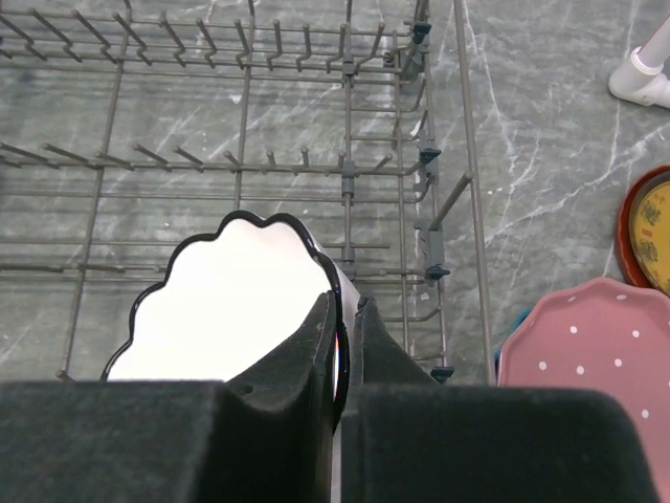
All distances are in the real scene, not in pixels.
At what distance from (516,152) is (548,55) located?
13.5 cm

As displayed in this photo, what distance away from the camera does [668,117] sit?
45.6 centimetres

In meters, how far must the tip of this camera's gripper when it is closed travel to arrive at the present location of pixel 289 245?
0.050

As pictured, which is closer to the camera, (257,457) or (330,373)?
(257,457)

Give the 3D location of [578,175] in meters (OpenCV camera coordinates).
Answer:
(0.240, -0.075, 0.429)

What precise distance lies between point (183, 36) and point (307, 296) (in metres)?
0.388

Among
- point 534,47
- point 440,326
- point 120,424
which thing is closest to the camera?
point 120,424

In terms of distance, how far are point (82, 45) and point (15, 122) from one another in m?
0.098

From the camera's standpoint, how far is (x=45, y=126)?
1.394 ft

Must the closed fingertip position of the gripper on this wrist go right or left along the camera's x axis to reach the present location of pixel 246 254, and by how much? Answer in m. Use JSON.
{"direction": "left", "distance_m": 0.044}

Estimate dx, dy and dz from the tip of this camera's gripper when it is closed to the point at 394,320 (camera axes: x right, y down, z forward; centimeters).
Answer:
(4.5, 3.9, 22.6)

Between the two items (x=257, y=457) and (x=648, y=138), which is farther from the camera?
(x=648, y=138)

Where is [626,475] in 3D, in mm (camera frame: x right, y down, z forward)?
(19, 15, 28)

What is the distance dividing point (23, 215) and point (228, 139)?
0.181 meters

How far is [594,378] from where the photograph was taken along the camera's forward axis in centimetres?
33.7

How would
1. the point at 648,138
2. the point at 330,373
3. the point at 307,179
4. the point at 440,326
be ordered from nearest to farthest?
the point at 330,373 → the point at 440,326 → the point at 307,179 → the point at 648,138

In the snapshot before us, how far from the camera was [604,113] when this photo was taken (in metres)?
0.454

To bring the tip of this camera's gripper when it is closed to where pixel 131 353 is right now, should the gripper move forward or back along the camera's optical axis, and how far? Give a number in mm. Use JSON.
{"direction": "forward", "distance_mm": 66}

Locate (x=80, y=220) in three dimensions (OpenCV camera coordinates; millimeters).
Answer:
(-215, -26, 397)

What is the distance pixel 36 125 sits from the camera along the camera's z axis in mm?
425

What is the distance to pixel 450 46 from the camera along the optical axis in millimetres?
475

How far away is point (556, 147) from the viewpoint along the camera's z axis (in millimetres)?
439

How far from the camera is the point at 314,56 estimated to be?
46.2 cm

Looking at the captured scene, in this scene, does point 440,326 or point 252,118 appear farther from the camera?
point 252,118

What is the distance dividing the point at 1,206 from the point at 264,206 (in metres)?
0.218

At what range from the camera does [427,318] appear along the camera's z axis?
378 millimetres

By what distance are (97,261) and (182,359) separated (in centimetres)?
21.6
